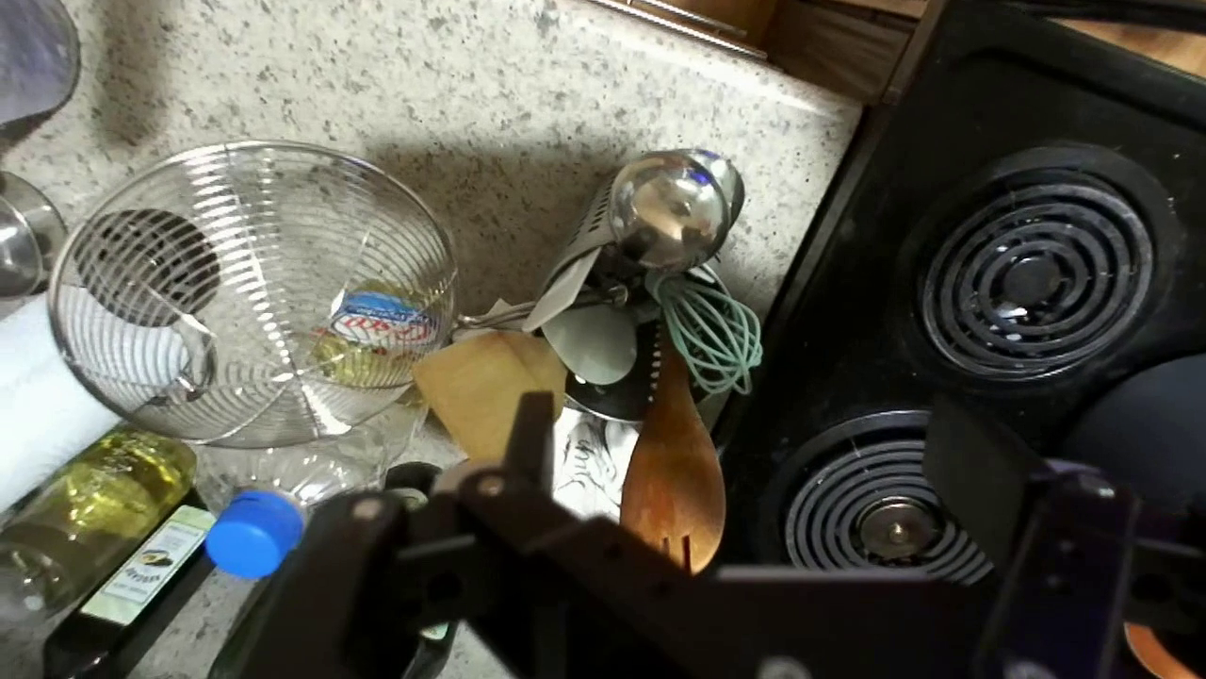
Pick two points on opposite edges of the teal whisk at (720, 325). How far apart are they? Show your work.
Physical size ~ 4.6 cm
Edges: (676, 347), (751, 310)
Size in the image = sqrt((751 - 676)**2 + (347 - 310)**2) = 84 px
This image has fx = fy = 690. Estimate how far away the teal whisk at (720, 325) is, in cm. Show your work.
Depth = focal length * physical size / size in the image = 690 * 4.6 / 84 = 37.8 cm
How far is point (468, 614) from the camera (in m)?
0.116
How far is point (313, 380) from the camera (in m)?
0.291
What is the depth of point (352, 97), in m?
0.527
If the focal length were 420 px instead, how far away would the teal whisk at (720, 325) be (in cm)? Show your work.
Depth = focal length * physical size / size in the image = 420 * 4.6 / 84 = 23.0 cm
